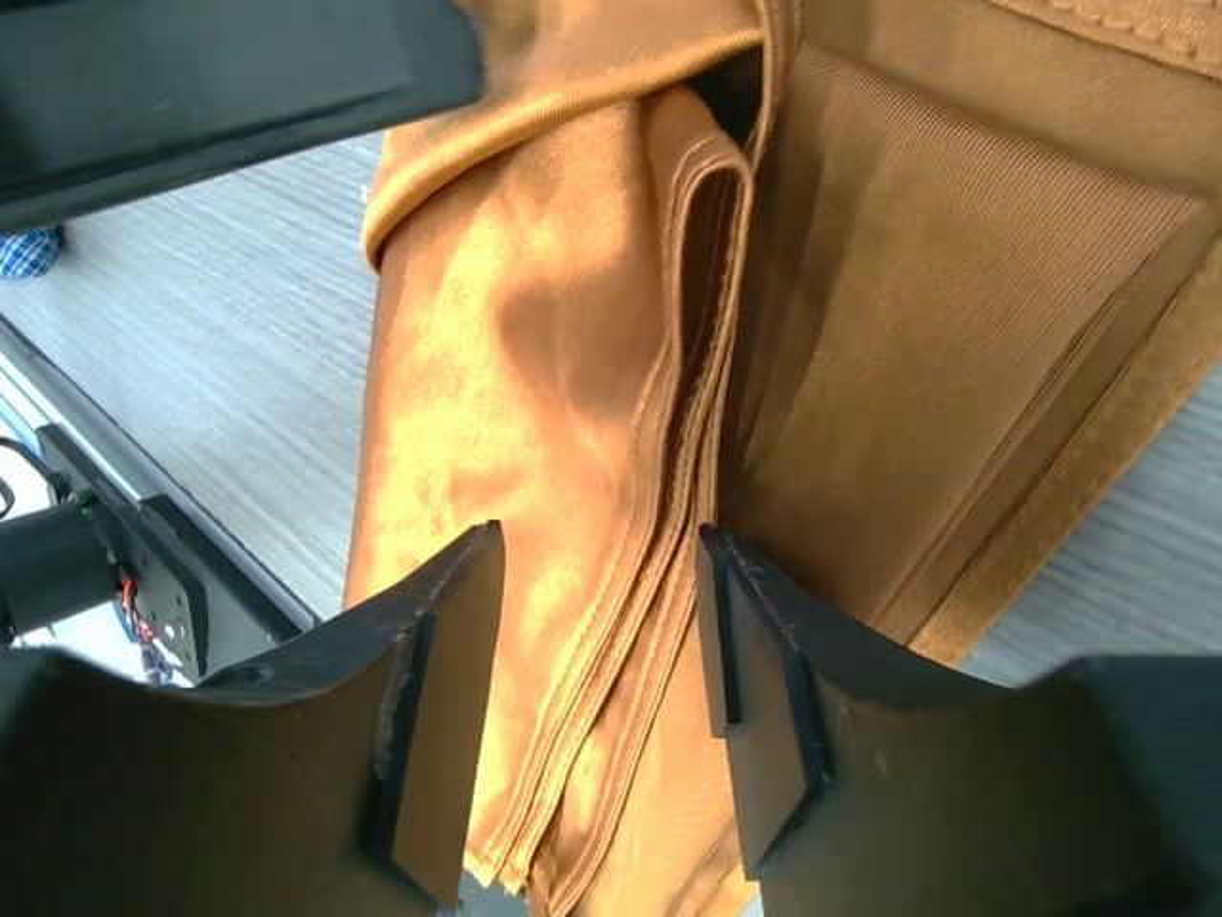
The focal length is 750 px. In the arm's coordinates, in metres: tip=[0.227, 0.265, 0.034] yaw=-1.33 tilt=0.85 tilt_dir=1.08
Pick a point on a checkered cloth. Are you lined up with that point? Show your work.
Checkered cloth: at (27, 253)
Going straight down, the gripper lands at: (628, 533)
Gap right in the picture ≈ -0.346 m
Gap up in the picture ≈ 0.039 m
Picture right, in the arm's axes = (cos(yaw), sin(yaw)) = (cos(-1.33), sin(-1.33)) = (0.238, -0.971)
Picture up, in the arm's axes = (-sin(yaw), cos(yaw)) = (0.971, 0.238)
Move = gap right * picture right + gap up * picture up = -0.346 * (0.238, -0.971) + 0.039 * (0.971, 0.238) = (-0.044, 0.345) m
Goal = tip + move = (0.227, 0.265) + (-0.044, 0.345) = (0.183, 0.610) m
Distance to move = sqrt((-0.044)^2 + 0.345^2) = 0.348 m
Lined up (within 0.02 m)? 0.348 >= 0.02, so no
